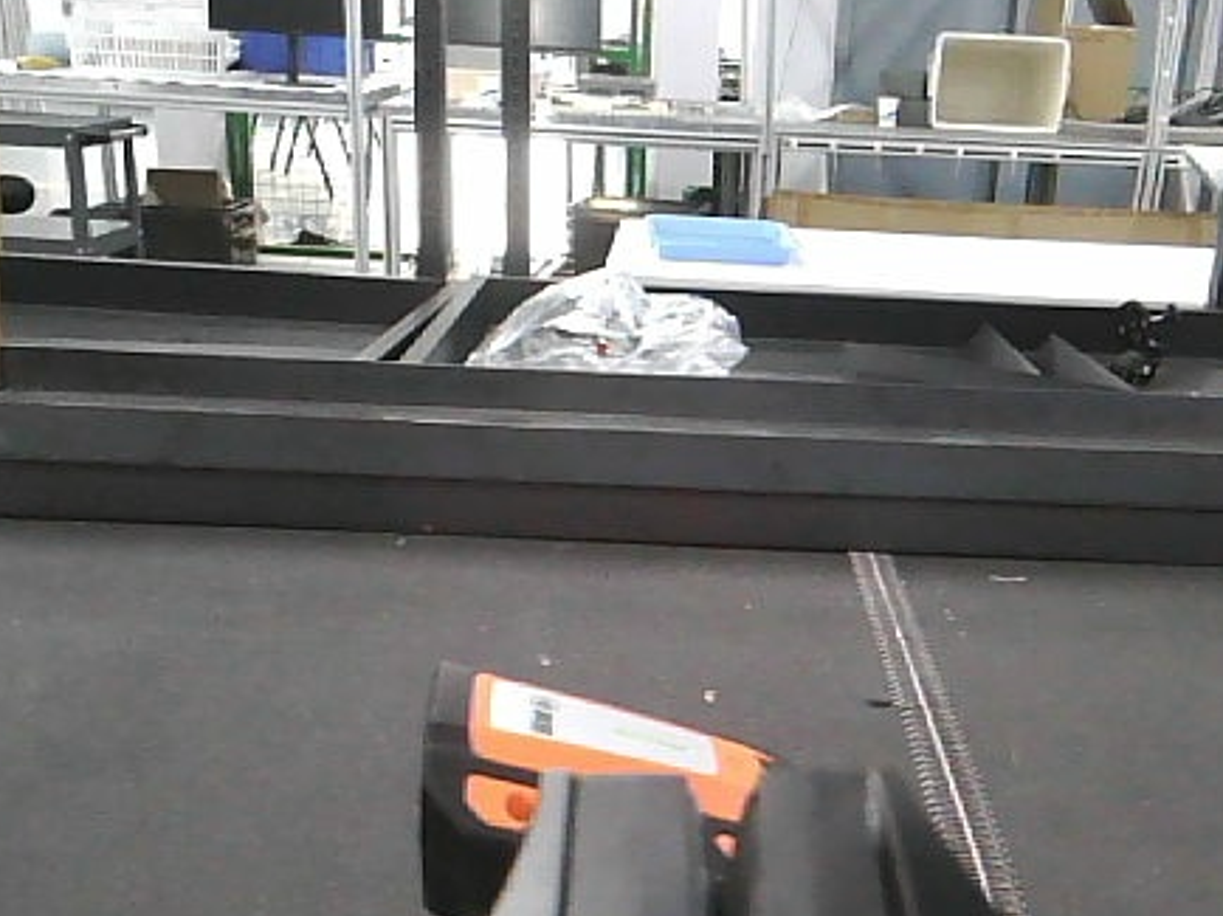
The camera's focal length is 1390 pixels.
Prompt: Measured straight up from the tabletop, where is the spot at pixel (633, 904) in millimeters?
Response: roughly 285 millimeters

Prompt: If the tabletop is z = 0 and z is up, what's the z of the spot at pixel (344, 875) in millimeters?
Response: roughly 0 millimeters

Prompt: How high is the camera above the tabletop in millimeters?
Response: roughly 345 millimeters

